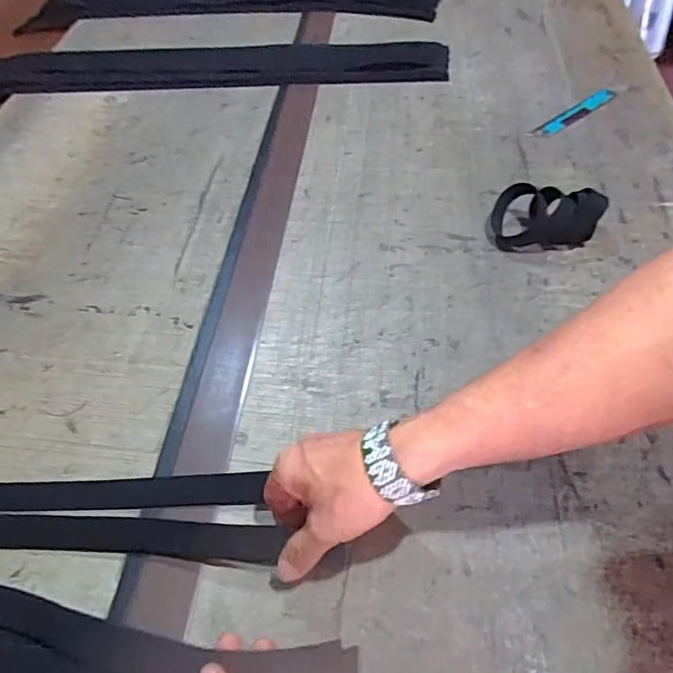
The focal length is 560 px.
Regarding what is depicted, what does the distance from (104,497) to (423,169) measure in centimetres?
53.3

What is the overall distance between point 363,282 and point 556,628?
356 mm

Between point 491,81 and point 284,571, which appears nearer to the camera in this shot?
point 284,571

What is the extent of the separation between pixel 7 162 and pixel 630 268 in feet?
2.660

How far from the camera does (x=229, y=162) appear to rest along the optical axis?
75.1cm

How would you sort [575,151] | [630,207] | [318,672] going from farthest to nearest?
[575,151], [630,207], [318,672]

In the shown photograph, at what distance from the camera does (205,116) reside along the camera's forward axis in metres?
0.820

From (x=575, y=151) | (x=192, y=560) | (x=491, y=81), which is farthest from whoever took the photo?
(x=491, y=81)

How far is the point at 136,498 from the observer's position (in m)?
0.473

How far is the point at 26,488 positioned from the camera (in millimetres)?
482

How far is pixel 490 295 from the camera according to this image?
0.595m

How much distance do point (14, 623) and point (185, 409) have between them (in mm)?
203

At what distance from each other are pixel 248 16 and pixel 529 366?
37.19 inches

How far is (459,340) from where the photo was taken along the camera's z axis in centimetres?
56.0

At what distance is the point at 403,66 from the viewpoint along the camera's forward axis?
2.841 ft

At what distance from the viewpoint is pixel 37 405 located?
535 millimetres

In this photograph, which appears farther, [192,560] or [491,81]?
[491,81]

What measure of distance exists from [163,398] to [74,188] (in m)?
0.370

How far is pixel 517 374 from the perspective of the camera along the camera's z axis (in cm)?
34.6

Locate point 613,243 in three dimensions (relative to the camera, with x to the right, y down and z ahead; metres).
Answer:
(0.311, -0.106, 0.632)

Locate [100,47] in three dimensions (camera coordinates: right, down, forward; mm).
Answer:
(-422, -518, 969)

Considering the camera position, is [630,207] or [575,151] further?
[575,151]

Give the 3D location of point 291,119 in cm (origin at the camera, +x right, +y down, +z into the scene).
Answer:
(-6.5, -31.6, 79.9)
